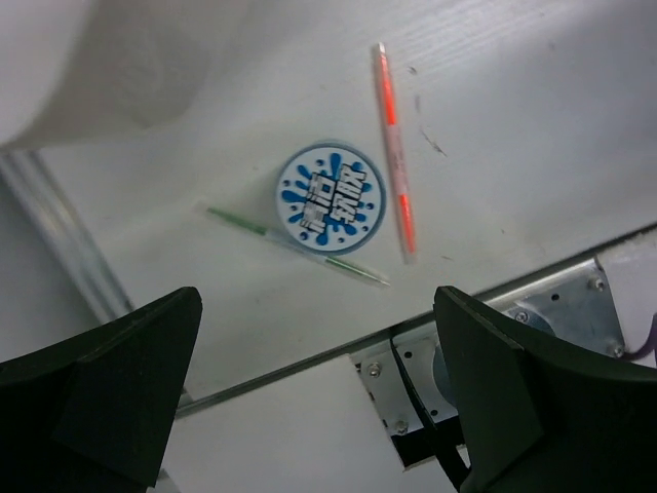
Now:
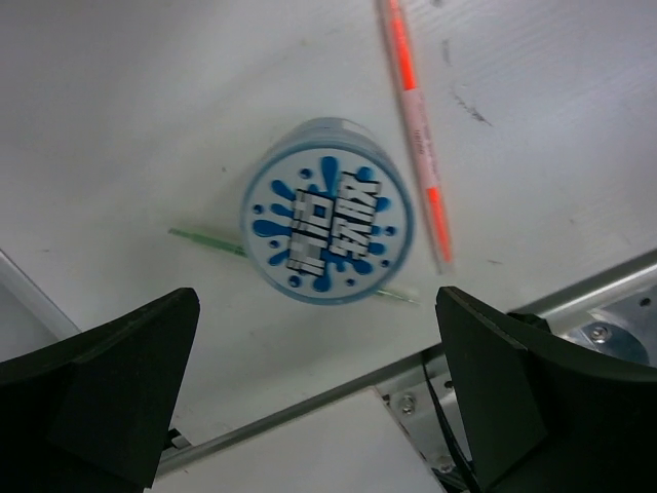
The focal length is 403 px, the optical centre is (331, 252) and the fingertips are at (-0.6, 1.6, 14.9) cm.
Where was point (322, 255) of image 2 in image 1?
[324, 218]
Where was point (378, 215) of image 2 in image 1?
[363, 194]
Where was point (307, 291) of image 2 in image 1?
[311, 243]
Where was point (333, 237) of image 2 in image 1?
[333, 207]
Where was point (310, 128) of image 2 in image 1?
[324, 140]
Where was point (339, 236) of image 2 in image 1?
[336, 207]
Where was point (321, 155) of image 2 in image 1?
[331, 152]
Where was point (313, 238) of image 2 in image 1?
[320, 206]
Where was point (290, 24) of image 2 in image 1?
[315, 74]
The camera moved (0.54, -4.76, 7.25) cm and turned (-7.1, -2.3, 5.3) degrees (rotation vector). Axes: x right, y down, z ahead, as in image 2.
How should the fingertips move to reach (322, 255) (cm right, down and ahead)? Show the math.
Same point in image 1: (324, 218)
Lens distortion: small
Without the rotation = (324, 218) rotated by (7.1, 2.3, -5.3) degrees = (335, 167)
Shift in y = 167 - 255 = -88 px
Pixels from centre = 167 - 252 = -85 px
Depth = (focal length * move down - pixels from centre * move ahead) / shift = (403 * (-4.76) - (-85) * 7.25) / (-88) = (-1918.28 - (-616.25)) / (-88) = -1302.03 / (-88) = 14.8 cm
Right of the camera = (x - centre x) * depth / focal length = (322 - 331) * 14.8 / 403 = -0.3 cm
Down from the camera = (y - centre y) * depth / focal length = (255 - 252) * 14.8 / 403 = 0.1 cm
Offset = (right, down, depth) - fingertips = (-0.3, 0.1, 14.8) - (-0.6, 1.6, 14.9) = (0.3, -1.5, -0.1) cm
Between the fingers? maybe
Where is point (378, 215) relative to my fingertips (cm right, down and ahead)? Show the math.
Same point in image 1: (363, 194)
Lens distortion: small
Without the rotation = (363, 194) rotated by (7.1, 2.3, -5.3) degrees = (372, 138)
Shift in y = 138 - 215 = -77 px
Pixels from centre = 138 - 252 = -114 px
Depth = (focal length * move down - pixels from centre * move ahead) / shift = (403 * (-4.76) - (-114) * 7.25) / (-77) = (-1918.28 - (-826.5)) / (-77) = -1091.78 / (-77) = 14.2 cm
Right of the camera = (x - centre x) * depth / focal length = (378 - 331) * 14.2 / 403 = 1.7 cm
Down from the camera = (y - centre y) * depth / focal length = (215 - 252) * 14.2 / 403 = -1.3 cm
Offset = (right, down, depth) - fingertips = (1.7, -1.3, 14.2) - (-0.6, 1.6, 14.9) = (2.3, -2.9, -0.7) cm
Between the fingers? no
